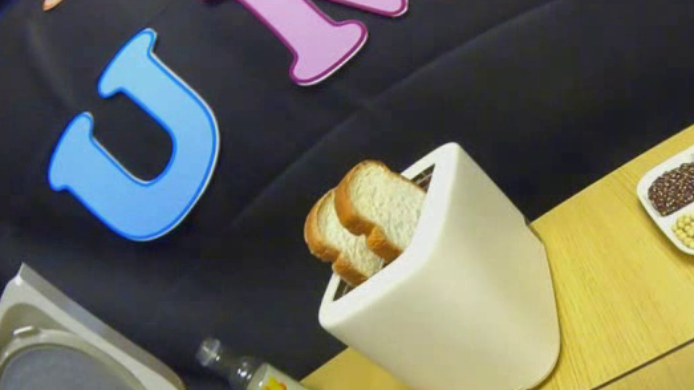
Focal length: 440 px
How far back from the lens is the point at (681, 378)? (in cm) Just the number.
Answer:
17.5
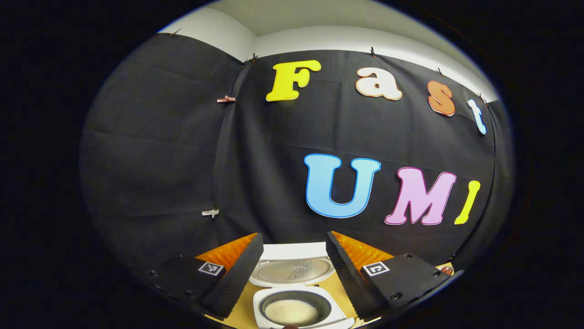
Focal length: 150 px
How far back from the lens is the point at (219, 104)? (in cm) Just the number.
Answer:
67.9
